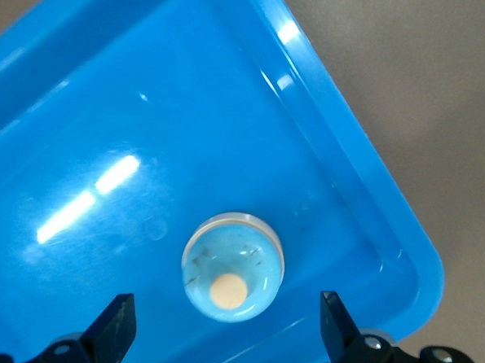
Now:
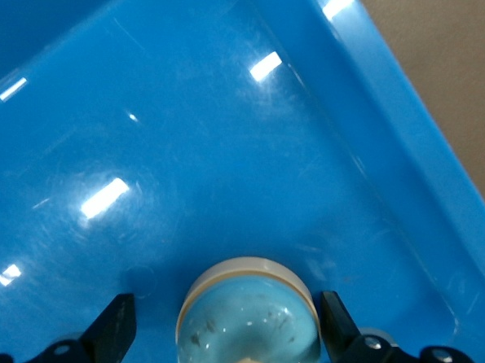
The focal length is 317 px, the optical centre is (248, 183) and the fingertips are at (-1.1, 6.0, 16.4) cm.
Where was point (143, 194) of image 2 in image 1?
[158, 166]
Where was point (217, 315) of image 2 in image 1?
[210, 247]
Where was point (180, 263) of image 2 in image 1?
[185, 215]
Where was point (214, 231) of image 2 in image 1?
[210, 193]
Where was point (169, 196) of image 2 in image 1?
[177, 167]
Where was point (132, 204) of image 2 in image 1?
[150, 172]
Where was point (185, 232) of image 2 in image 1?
[188, 194]
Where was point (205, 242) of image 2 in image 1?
[203, 201]
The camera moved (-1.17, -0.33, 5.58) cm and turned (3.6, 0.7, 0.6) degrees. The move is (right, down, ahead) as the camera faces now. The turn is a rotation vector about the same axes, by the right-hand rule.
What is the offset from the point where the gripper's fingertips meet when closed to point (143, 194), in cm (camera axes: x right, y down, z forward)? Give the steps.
Match in image 1: (158, 166)
Lens distortion: small
With the camera's turn undone = (158, 166) rotated by (-3.6, -0.7, -0.6) degrees = (154, 187)
Disparity in x = 154 - 143 = 11 px
Pixels from centre = 154 - 248 = -94 px
Depth = (focal length * move right - pixels from centre * move ahead) / disparity = (317 * (-1.17) - (-94) * 5.58) / 11 = (-370.89 - (-524.52)) / 11 = 153.63 / 11 = 14.0 cm
Right of the camera = (x - centre x) * depth / focal length = (143 - 248) * 14.0 / 317 = -4.6 cm
Down from the camera = (y - centre y) * depth / focal length = (194 - 183) * 14.0 / 317 = 0.5 cm
From the fingertips = (right, down, depth) - fingertips = (-4.6, 0.5, 14.0) - (-1.1, 6.0, 16.4) = (-3.5, -5.5, -2.4) cm
Between the fingers? no
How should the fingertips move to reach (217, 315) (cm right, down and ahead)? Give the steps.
Match in image 1: (210, 247)
Lens distortion: small
With the camera's turn undone = (210, 247) rotated by (-3.6, -0.7, -0.6) degrees = (206, 269)
Disparity in y = 269 - 315 = -46 px
Pixels from centre = 269 - 183 = 86 px
Depth = (focal length * move down - pixels from centre * move ahead) / disparity = (317 * (-0.33) - 86 * 5.58) / (-46) = (-104.61 - 479.88) / (-46) = -584.49 / (-46) = 12.7 cm
Right of the camera = (x - centre x) * depth / focal length = (217 - 248) * 12.7 / 317 = -1.2 cm
Down from the camera = (y - centre y) * depth / focal length = (315 - 183) * 12.7 / 317 = 5.3 cm
From the fingertips = (right, down, depth) - fingertips = (-1.2, 5.3, 12.7) - (-1.1, 6.0, 16.4) = (-0.1, -0.7, -3.7) cm
Between the fingers? maybe
